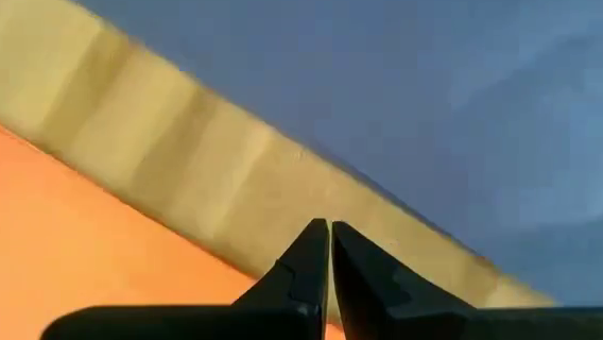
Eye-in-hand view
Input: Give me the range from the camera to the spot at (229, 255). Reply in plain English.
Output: The estimated depth of the spot at (229, 255) from the camera is 120 millimeters.
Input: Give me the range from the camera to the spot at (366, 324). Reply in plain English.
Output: The estimated depth of the spot at (366, 324) from the camera is 68 millimeters.
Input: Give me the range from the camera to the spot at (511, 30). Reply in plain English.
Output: The estimated depth of the spot at (511, 30) from the camera is 120 millimeters.
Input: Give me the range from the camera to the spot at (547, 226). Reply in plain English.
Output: The estimated depth of the spot at (547, 226) from the camera is 107 millimeters.
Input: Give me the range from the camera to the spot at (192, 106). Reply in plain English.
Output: The estimated depth of the spot at (192, 106) from the camera is 133 millimeters.
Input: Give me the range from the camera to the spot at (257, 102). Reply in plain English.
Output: The estimated depth of the spot at (257, 102) from the camera is 131 millimeters.
